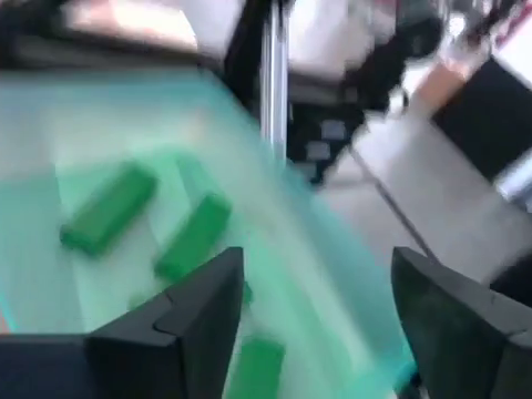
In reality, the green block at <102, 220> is 3.0 centimeters wide.
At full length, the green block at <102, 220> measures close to 7.5 centimeters.
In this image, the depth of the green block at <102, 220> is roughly 23.2 centimeters.
